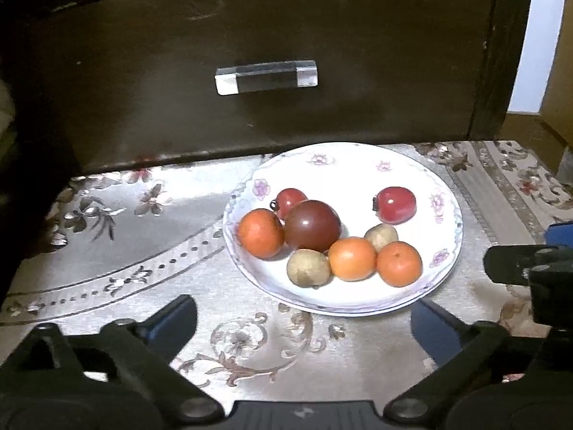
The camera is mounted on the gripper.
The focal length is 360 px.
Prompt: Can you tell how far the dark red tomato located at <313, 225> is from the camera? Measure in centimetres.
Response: 24.5 cm

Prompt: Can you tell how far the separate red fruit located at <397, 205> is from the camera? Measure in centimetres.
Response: 27.3 cm

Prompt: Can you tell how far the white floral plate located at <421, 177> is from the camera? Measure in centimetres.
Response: 29.5 cm

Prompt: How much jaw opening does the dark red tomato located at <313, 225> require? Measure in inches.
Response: 1.6 in

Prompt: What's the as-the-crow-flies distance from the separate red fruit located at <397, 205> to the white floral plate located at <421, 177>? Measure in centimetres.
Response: 4.4 cm

